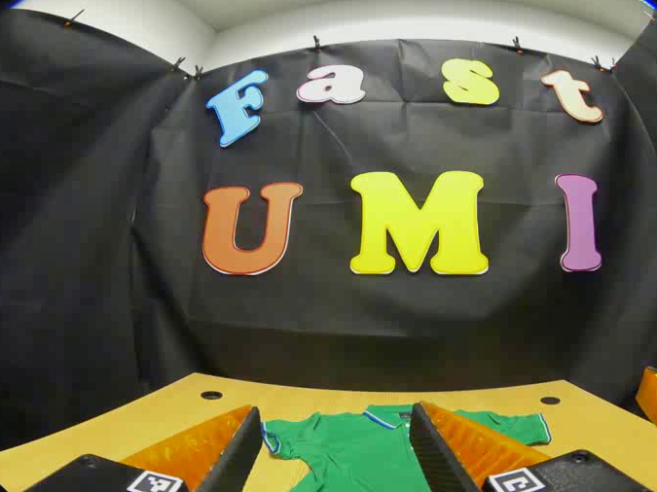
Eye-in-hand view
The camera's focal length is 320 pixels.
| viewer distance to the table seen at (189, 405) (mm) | 540 |
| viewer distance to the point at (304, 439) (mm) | 439 |
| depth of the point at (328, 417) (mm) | 533 |
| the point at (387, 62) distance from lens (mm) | 898 |
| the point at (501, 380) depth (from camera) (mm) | 635 |
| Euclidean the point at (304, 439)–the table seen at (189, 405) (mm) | 281 |
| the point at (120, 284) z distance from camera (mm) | 787 |
